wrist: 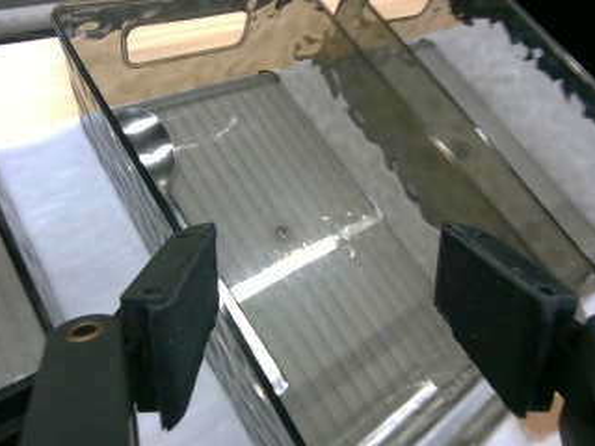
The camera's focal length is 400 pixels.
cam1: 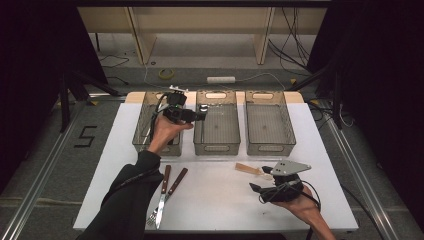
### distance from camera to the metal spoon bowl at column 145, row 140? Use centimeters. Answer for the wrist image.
23.0 centimetres.

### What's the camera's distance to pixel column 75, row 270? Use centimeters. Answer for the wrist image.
20.8 centimetres.

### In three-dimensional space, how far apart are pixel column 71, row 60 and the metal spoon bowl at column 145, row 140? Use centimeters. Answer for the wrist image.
5.8 centimetres.

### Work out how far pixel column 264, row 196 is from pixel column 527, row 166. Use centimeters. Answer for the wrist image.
24.7 centimetres.

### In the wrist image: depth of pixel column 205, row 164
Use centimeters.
26.0 centimetres.

